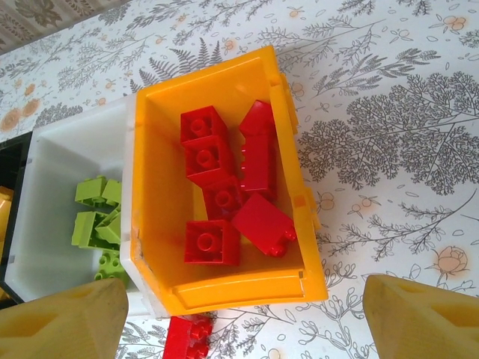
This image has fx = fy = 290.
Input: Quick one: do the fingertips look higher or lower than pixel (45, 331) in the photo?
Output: higher
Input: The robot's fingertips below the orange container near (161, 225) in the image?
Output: yes
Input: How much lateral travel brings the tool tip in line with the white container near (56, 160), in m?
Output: 0.179 m to the left
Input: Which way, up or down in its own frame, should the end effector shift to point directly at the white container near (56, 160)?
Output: down
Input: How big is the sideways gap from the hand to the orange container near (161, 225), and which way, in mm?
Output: 61 mm to the left
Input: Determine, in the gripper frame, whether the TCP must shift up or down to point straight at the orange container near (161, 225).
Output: down
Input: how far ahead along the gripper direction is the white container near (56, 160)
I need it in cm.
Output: 19.4 cm
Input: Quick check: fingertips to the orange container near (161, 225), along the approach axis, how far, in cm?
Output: 11.6 cm
